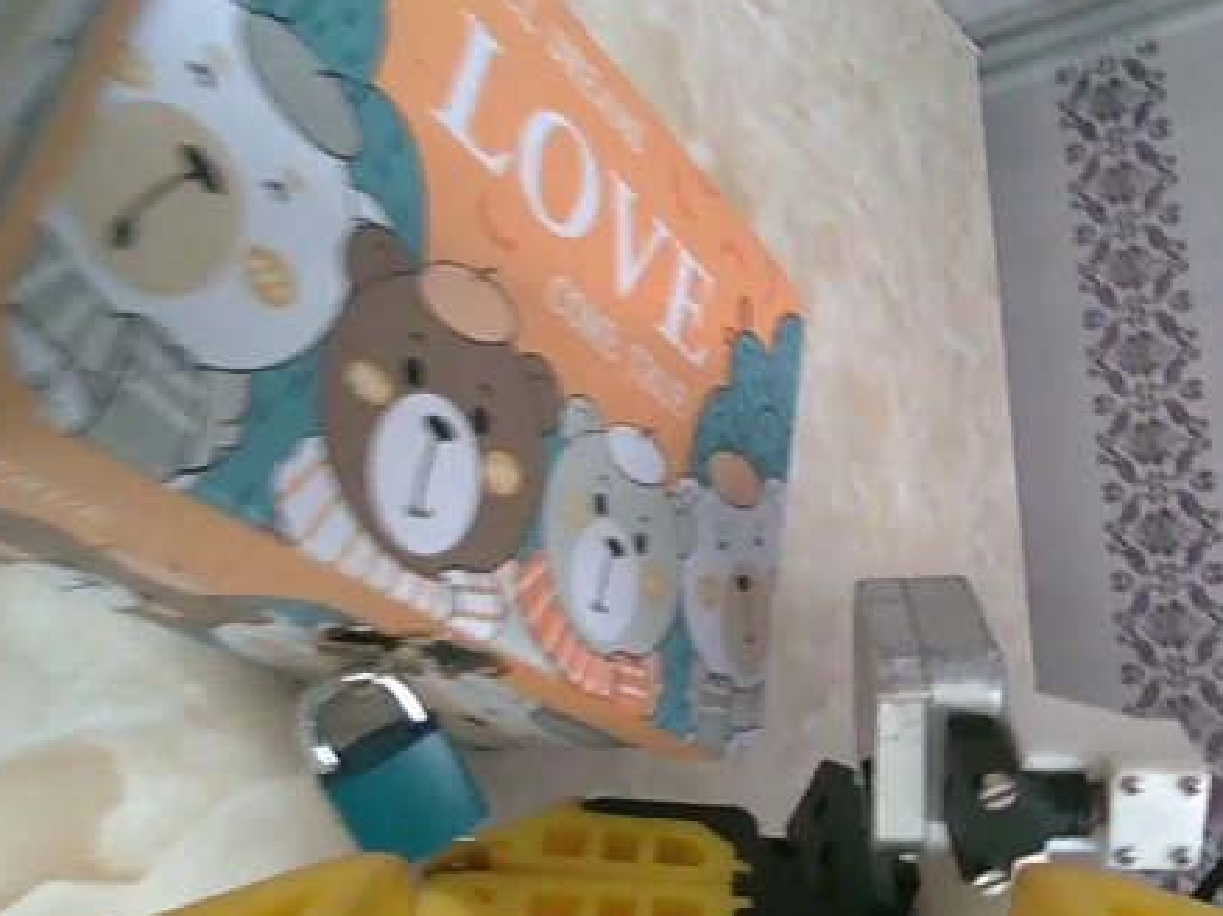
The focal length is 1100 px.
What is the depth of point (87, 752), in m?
0.194
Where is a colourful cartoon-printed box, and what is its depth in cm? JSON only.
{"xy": [333, 311], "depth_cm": 16.0}
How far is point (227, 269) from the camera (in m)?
0.146
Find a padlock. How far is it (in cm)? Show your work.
Location: (406, 797)
Opposite edges: (337, 675), (434, 848)
Span in pixels = √((434 - 337)² + (848 - 675)²) = 198 px
Real span ≈ 3.8 cm
Distance = focal length · real span / span in pixels = 1100 · 3.8 / 198 = 21.1 cm
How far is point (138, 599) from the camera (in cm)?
18.9
